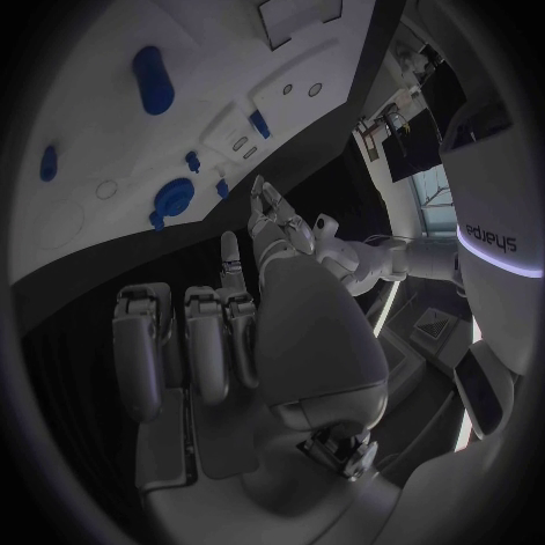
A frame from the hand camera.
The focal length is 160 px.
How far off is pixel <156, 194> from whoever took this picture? 15.9cm
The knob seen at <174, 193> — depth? 17.0cm
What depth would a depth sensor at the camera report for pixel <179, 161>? 14.4cm
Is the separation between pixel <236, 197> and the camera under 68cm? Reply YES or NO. YES
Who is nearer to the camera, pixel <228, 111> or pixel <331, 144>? pixel <228, 111>
